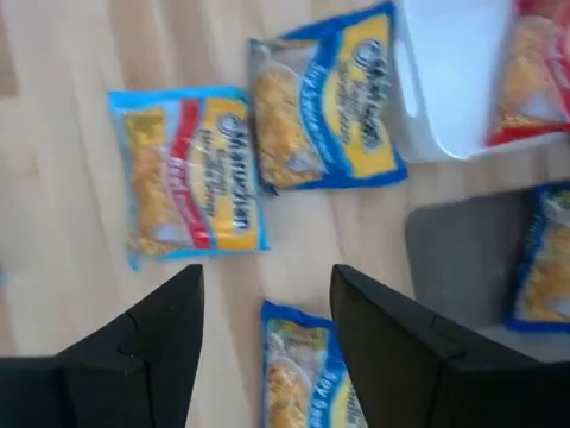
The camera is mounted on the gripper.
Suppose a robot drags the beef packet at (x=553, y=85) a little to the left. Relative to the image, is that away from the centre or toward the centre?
toward the centre
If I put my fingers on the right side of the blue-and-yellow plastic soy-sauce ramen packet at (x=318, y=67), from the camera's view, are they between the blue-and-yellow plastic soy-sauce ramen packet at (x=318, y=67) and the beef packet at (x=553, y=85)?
yes
